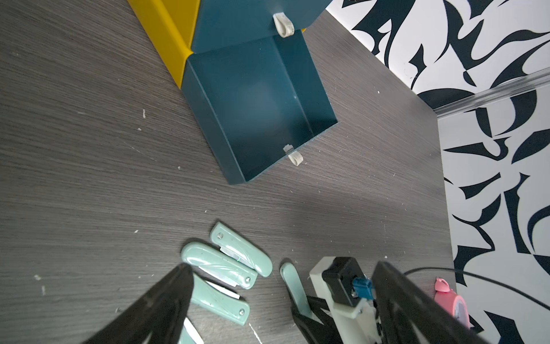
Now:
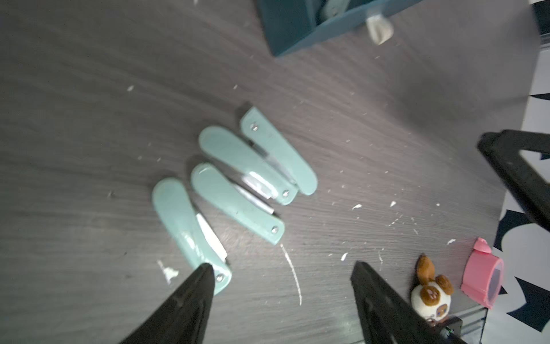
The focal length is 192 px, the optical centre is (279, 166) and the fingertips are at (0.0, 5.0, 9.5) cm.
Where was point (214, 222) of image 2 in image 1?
[193, 316]
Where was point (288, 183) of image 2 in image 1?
[248, 271]
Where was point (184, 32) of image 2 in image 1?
[171, 187]
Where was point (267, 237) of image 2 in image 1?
[236, 319]
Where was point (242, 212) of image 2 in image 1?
[214, 302]
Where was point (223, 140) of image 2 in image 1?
[198, 251]
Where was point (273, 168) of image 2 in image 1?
[236, 262]
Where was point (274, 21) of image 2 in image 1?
[226, 169]
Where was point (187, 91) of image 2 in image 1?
[173, 223]
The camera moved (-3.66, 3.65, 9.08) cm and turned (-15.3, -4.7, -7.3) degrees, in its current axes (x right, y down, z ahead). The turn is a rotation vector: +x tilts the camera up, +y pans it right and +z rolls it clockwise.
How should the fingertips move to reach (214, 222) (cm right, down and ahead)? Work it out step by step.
Match in image 1: (193, 316)
Lens distortion: small, but non-square pixels can throw off triangulation
Estimated depth ≈ 15.9 cm
Right of the camera ≈ -5.4 cm
Down from the camera ≈ 4.4 cm
From the fingertips = (right, down, depth) - fingertips = (-5.4, 4.4, 15.9) - (0.0, 5.0, 9.5) = (-5.4, -0.6, 6.4) cm
Is that point where the fingertips would close? no
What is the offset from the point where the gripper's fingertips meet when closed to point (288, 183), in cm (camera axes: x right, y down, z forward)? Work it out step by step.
Match in image 1: (248, 271)
Lens distortion: small
With the camera's turn undone = (248, 271) rotated by (15.3, 4.7, 7.3) degrees = (258, 208)
Disparity in x = 258 - 288 = -30 px
Pixels from centre = 258 - 279 = -21 px
Depth = (focal length · move right - pixels from centre · move ahead) / disparity = (192 · (-3.66) - (-21) · 9.08) / (-30) = (-702.72 - (-190.68)) / (-30) = -512.04 / (-30) = 17.1 cm
Right of the camera = (x - centre x) · depth / focal length = (288 - 279) · 17.1 / 192 = 0.8 cm
Down from the camera = (y - centre y) · depth / focal length = (183 - 166) · 17.1 / 192 = 1.5 cm
From the fingertips = (right, down, depth) - fingertips = (0.8, 1.5, 17.1) - (0.0, 5.0, 9.5) = (0.8, -3.5, 7.6) cm
Is that point where the fingertips would close? no
